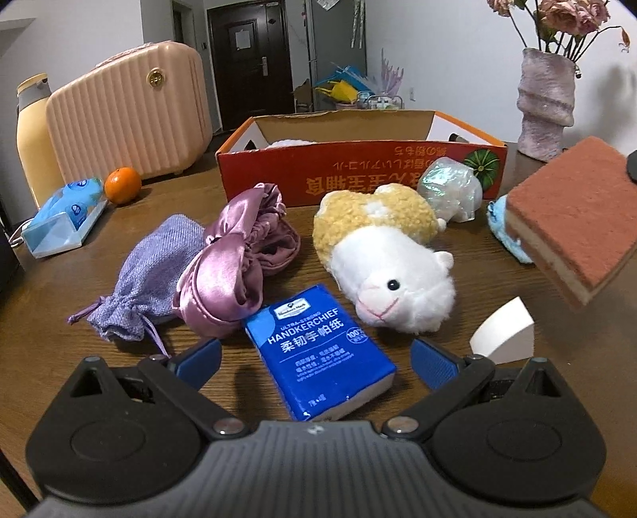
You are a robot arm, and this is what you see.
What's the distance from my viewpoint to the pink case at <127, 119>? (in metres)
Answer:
0.365
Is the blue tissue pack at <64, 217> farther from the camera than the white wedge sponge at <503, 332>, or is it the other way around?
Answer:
blue tissue pack
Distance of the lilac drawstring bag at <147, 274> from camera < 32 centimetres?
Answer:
Yes
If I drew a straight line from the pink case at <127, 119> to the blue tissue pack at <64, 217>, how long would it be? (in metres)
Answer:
0.200
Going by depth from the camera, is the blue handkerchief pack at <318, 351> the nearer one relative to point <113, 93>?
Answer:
Yes
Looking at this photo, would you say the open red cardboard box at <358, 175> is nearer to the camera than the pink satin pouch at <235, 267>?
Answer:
No
